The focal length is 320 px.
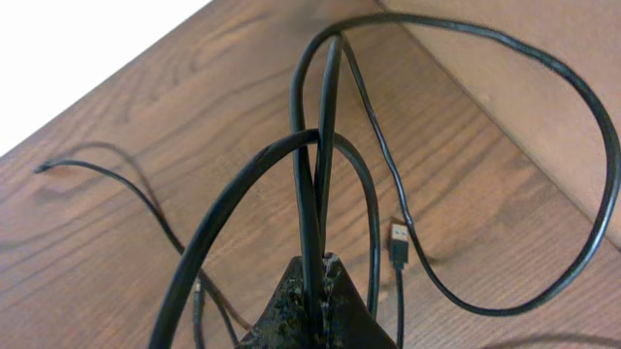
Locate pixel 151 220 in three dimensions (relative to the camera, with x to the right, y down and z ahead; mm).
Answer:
(-146, 44, 294)

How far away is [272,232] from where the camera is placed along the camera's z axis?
27.3 cm

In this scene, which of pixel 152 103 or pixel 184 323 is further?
pixel 152 103

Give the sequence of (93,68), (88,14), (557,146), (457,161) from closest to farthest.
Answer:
(557,146) < (457,161) < (88,14) < (93,68)

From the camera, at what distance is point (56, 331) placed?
0.944 feet

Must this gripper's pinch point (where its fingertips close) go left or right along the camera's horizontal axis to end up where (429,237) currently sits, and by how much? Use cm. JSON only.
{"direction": "right", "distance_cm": 9.7}

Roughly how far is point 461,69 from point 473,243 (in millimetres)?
143

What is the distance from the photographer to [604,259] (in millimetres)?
227

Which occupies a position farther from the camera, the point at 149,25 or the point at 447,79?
the point at 149,25

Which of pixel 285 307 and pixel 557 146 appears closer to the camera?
pixel 285 307

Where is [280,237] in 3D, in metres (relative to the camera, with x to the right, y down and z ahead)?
(-0.023, 0.056, 0.270)

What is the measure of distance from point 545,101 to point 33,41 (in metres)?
0.407

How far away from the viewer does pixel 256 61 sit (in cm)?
30.9

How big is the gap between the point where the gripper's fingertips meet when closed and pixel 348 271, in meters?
0.170

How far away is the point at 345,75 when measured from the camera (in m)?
0.290

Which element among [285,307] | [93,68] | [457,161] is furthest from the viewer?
[93,68]

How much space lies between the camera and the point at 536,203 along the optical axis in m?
0.242

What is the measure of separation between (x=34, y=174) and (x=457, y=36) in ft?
1.394

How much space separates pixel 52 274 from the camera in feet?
0.984

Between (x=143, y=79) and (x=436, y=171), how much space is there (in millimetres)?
302

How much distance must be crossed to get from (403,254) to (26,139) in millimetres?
403

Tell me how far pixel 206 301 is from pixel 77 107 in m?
0.251

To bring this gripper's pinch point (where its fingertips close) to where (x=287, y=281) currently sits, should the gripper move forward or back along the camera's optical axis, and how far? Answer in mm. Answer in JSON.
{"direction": "back", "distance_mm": 19}

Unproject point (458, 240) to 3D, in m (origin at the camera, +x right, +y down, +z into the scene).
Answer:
(0.119, 0.053, 0.246)

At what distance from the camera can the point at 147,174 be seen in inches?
11.98

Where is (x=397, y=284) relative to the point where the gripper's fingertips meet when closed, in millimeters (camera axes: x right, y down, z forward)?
(71, 53, 153)

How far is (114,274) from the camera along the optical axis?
0.289m
